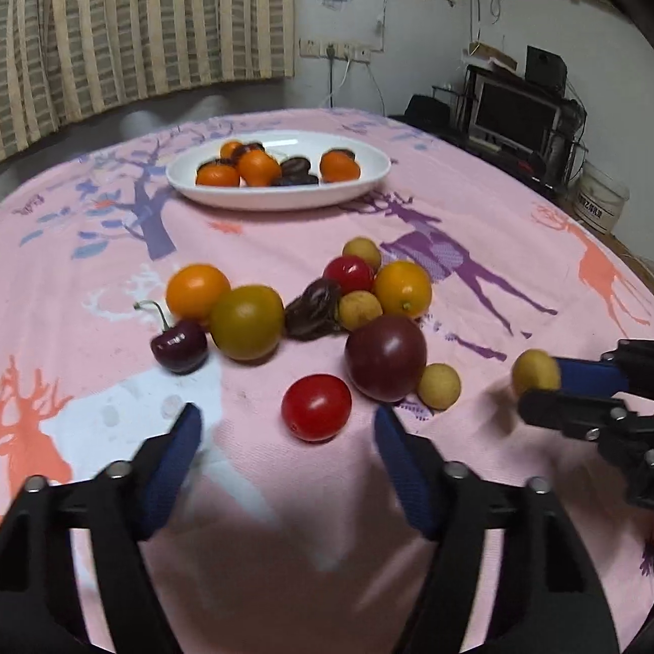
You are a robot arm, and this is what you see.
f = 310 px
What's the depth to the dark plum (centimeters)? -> 12.9 cm, roughly.
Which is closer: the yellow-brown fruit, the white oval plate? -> The yellow-brown fruit is closer to the camera.
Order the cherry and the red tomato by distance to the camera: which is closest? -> Going with the red tomato.
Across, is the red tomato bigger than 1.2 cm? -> Yes
